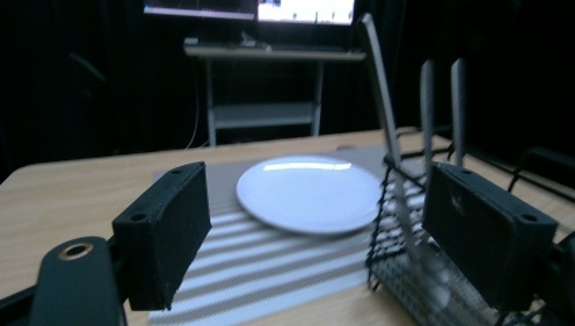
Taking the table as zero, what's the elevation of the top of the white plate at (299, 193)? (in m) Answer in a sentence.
It reaches 0.018 m.
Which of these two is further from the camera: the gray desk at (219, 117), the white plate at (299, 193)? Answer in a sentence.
I'd go with the gray desk.
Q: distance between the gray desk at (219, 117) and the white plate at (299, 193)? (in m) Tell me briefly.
Looks like 1.552 m.
